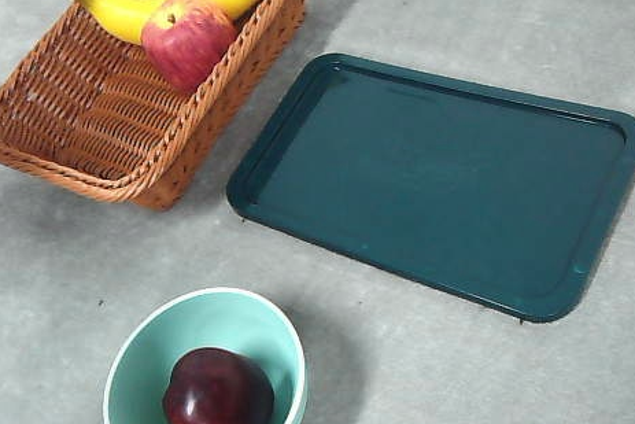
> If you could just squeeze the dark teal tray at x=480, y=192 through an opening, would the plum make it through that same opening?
Yes.
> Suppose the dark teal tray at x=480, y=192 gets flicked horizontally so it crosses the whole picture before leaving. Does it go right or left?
Left.
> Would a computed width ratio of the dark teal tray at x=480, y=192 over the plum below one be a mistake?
Yes.
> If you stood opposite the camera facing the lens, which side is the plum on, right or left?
Right.
